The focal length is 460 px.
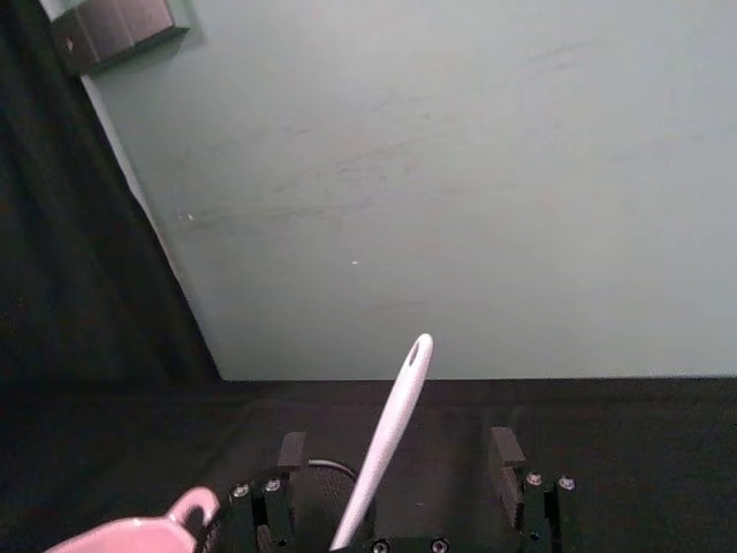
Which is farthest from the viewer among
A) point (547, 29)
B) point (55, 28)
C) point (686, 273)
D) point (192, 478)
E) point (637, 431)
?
point (55, 28)

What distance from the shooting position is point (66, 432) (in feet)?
1.888

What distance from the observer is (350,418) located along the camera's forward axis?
44.6cm

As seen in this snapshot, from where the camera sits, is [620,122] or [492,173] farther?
[492,173]

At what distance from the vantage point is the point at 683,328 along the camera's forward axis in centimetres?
66.6

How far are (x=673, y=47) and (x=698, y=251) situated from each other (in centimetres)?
26.7

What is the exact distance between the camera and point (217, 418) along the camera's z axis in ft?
1.669

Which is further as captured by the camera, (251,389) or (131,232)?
(131,232)

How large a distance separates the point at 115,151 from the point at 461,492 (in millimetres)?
876

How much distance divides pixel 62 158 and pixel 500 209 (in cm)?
78.3

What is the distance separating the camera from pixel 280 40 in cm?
69.3

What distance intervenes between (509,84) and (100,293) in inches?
32.61

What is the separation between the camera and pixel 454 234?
2.379 feet

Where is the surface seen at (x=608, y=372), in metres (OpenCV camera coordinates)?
(0.392, 0.156, 0.733)

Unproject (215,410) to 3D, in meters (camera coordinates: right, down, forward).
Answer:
(-0.176, 0.155, 0.525)

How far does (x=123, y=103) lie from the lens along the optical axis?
33.06 inches

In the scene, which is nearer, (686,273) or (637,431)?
(637,431)

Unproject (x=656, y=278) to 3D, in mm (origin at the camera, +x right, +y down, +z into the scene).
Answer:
(417, 2, 648)

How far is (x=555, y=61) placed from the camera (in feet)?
1.916

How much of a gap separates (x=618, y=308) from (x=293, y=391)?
502 mm

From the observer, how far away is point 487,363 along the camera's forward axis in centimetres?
80.2

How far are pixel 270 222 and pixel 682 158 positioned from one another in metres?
0.642

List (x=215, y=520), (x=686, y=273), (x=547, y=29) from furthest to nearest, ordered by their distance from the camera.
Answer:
(x=686, y=273) → (x=547, y=29) → (x=215, y=520)
